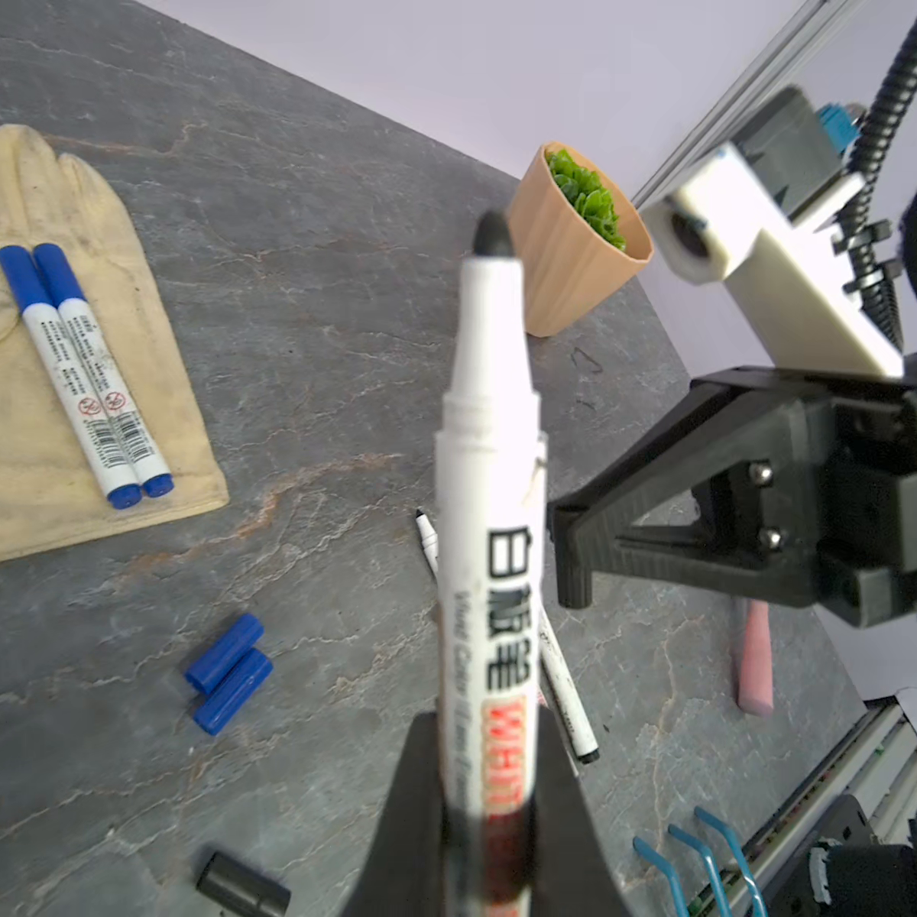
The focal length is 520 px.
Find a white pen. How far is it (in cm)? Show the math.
Position in the image: (489, 476)
Edges: (437, 563), (542, 563)
Apparent size = 542 - 437 = 105 px
Actual size ≈ 1.2 cm
Distance = focal length * actual size / apparent size = 520 * 1.2 / 105 = 5.9 cm
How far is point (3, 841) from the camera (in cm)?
17.7
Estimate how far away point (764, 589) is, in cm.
16.5
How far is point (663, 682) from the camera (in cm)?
39.8
